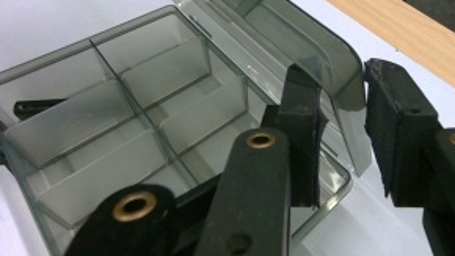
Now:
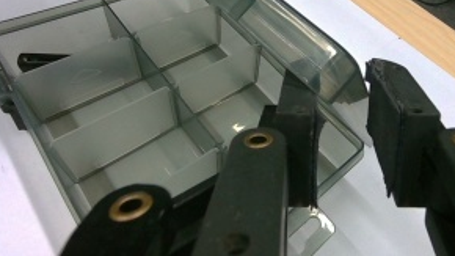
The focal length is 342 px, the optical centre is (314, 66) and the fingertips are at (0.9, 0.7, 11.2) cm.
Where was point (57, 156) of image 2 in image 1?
[44, 208]
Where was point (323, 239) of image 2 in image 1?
out of view
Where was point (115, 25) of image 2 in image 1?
[103, 67]
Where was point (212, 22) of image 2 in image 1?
[201, 53]
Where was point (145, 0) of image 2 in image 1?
[132, 38]
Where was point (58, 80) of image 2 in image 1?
[51, 127]
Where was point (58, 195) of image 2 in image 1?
[46, 249]
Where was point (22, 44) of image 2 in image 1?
[17, 94]
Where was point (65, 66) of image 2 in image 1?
[57, 112]
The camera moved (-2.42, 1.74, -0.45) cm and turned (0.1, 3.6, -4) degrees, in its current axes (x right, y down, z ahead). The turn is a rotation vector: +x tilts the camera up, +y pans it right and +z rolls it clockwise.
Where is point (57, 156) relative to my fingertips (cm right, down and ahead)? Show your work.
Match in image 1: (44, 208)
Lens distortion: small
With the camera's turn undone = (44, 208) rotated by (-0.1, -3.6, 4) degrees = (-3, 196)
Shift in x = -3 - 57 = -60 px
Pixels from centre = -3 - 314 = -317 px
Depth = (focal length · move right - pixels from centre · move ahead) / shift = (342 · (-2.42) - (-317) · (-0.45)) / (-60) = (-827.64 - 142.65) / (-60) = -970.29 / (-60) = 16.2 cm
Right of the camera = (x - centre x) · depth / focal length = (57 - 314) · 16.2 / 342 = -12.2 cm
Down from the camera = (y - centre y) · depth / focal length = (156 - 66) · 16.2 / 342 = 4.3 cm
Offset = (right, down, depth) - fingertips = (-12.2, 4.3, 16.2) - (0.9, 0.7, 11.2) = (-13.1, 3.6, 5.0) cm
Between the fingers? no
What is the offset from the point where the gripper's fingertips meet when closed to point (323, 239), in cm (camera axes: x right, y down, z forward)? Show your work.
Match in image 1: out of view, so can't triangulate
Depth ≈ 16.3 cm
Right of the camera = (x - centre x) · depth / focal length = (323 - 314) · 16.3 / 342 = 0.4 cm
Down from the camera = (y - centre y) · depth / focal length = (239 - 66) · 16.3 / 342 = 8.2 cm
Offset = (right, down, depth) - fingertips = (0.4, 8.2, 16.3) - (0.9, 0.7, 11.2) = (-0.5, 7.5, 5.1) cm
Between the fingers? no
